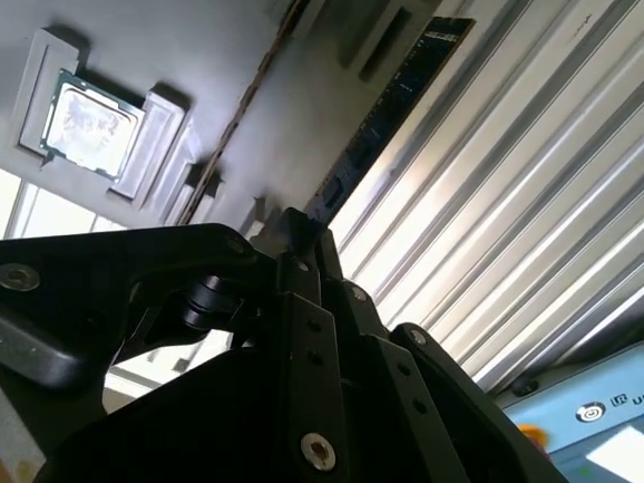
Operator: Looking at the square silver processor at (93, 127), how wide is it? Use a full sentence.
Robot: Edge to edge, the square silver processor at (93, 127) spans 37mm.
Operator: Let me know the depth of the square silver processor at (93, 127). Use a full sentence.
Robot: Relative to the camera, the square silver processor at (93, 127) sits at a depth of 191mm.
